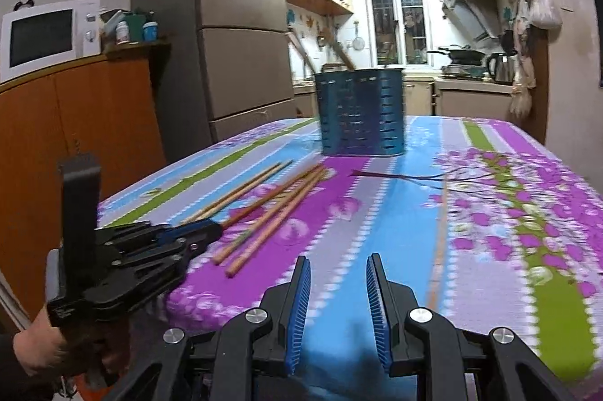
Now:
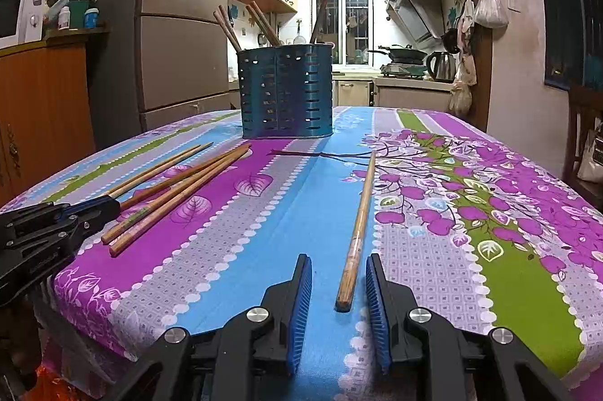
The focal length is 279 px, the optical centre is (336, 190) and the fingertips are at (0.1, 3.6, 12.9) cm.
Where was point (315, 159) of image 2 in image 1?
[395, 181]
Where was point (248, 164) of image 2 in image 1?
[334, 186]
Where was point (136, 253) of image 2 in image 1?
[251, 274]
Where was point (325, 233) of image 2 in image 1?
[410, 259]
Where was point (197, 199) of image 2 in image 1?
[294, 222]
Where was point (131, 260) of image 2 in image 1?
[247, 280]
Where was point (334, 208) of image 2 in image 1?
[416, 234]
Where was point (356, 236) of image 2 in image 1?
[435, 262]
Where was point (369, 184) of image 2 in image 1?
[444, 209]
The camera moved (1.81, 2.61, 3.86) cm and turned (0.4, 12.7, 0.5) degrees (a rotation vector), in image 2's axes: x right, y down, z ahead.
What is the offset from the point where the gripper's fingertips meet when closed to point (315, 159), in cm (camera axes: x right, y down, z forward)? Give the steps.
In image 1: (395, 181)
Lens distortion: small
With the camera's turn undone = (395, 181) rotated by (-0.4, -12.7, -0.5) degrees = (332, 183)
Parallax in y = 183 - 159 = 24 px
Pixels from centre = 183 - 190 = -7 px
Depth = (focal length × move down - pixels from centre × move ahead) / parallax = (279 × 2.61 - (-7) × 3.86) / 24 = (728.19 - (-27.02)) / 24 = 755.21 / 24 = 31.5 cm
Right of the camera = (x - centre x) × depth / focal length = (315 - 336) × 31.5 / 279 = -2.4 cm
Down from the camera = (y - centre y) × depth / focal length = (159 - 190) × 31.5 / 279 = -3.5 cm
From the fingertips = (right, down, depth) - fingertips = (-2.4, -3.5, 31.5) - (0.1, 3.6, 12.9) = (-2.5, -7.1, 18.6) cm
Would closing now pinch that exact spot? no
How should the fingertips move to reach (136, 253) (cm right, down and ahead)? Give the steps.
In image 1: (251, 274)
Lens distortion: too large to triangulate
Depth by eye ≈ 13.9 cm
Right of the camera ≈ -12.6 cm
Down from the camera ≈ 4.0 cm
From the fingertips = (right, down, depth) - fingertips = (-12.6, 4.0, 13.9) - (0.1, 3.6, 12.9) = (-12.7, 0.4, 1.0) cm
Would closing now pinch that exact spot? no
